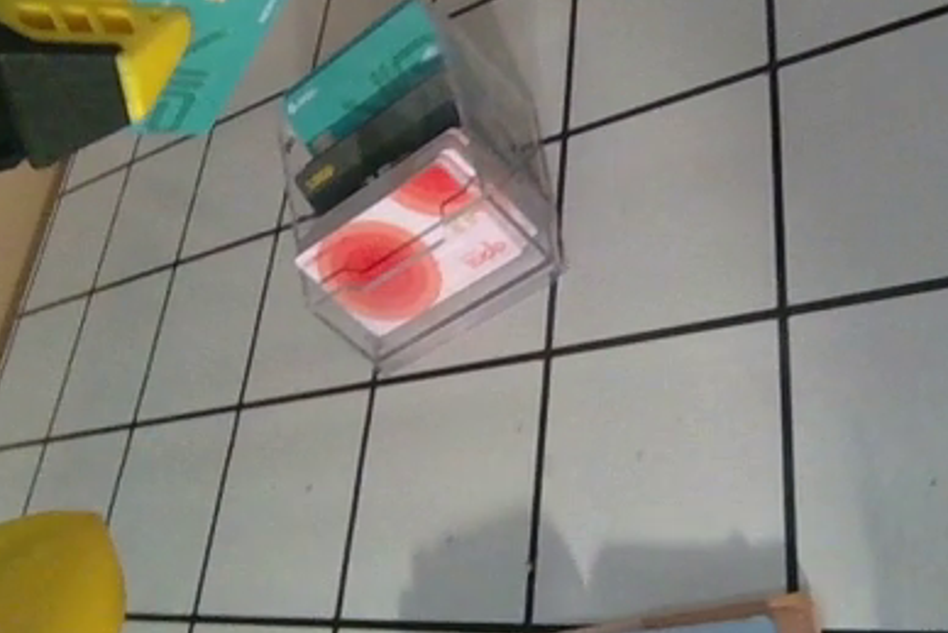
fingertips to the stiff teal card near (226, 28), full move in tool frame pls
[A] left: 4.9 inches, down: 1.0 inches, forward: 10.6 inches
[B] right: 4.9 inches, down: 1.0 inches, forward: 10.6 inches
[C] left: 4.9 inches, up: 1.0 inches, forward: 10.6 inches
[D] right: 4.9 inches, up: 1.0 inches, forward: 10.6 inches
[A] left: 4.9 inches, down: 1.0 inches, forward: 10.6 inches
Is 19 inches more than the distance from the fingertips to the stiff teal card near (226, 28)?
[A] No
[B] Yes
[B] Yes
